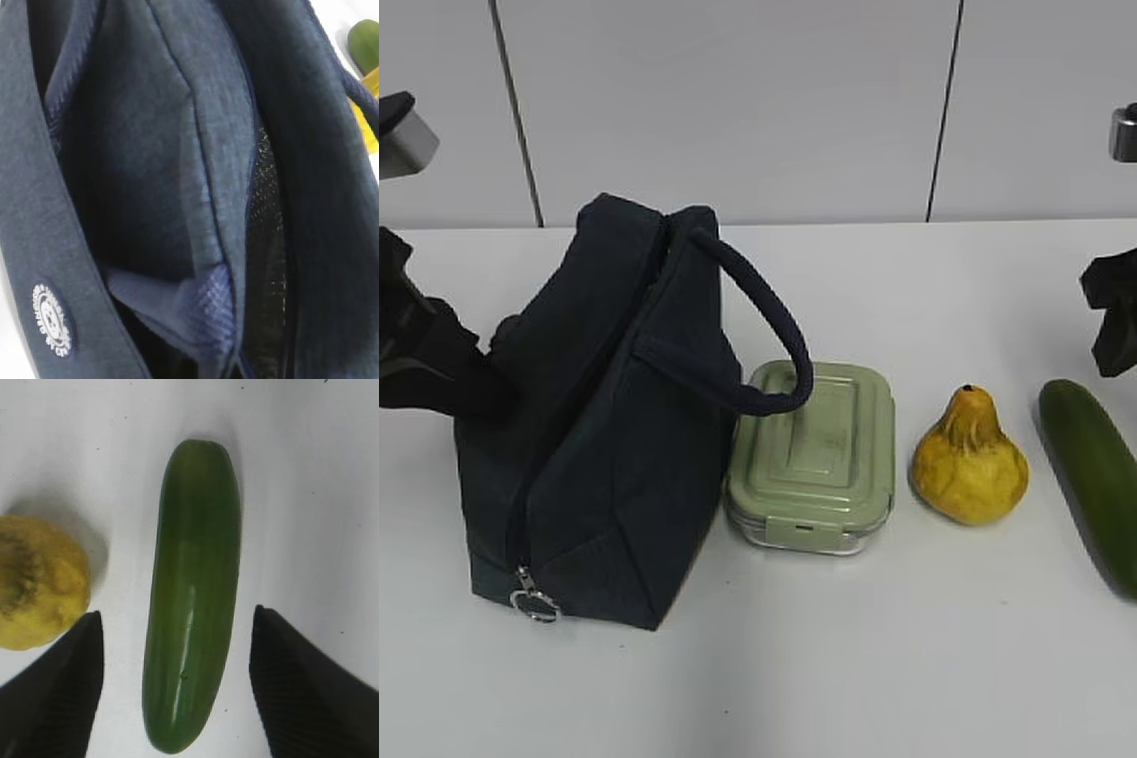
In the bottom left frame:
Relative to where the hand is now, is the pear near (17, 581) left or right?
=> left
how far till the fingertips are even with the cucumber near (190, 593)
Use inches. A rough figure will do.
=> about 3 in
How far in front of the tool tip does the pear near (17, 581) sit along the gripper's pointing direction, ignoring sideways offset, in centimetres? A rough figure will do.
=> about 6 cm
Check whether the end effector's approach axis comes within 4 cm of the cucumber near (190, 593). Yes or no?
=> yes
